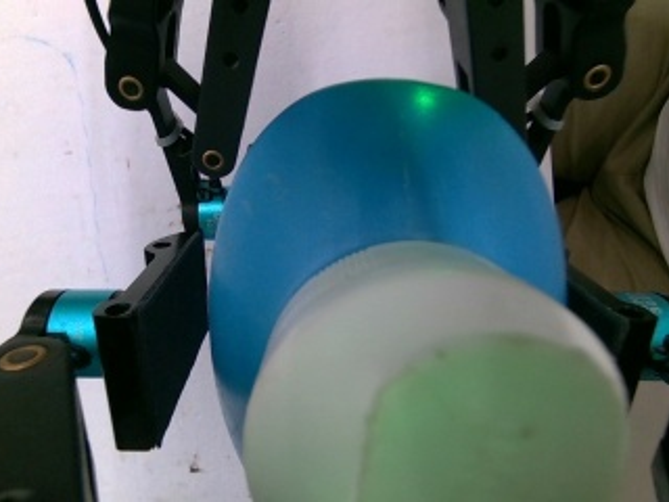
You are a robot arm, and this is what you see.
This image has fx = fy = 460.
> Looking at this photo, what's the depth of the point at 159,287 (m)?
0.084m
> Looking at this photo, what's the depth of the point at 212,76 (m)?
0.102m
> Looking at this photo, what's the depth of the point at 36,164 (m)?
0.284m
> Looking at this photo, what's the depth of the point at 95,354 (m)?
0.078m
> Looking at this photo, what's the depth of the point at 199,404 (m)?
0.301m
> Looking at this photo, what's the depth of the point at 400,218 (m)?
0.063m
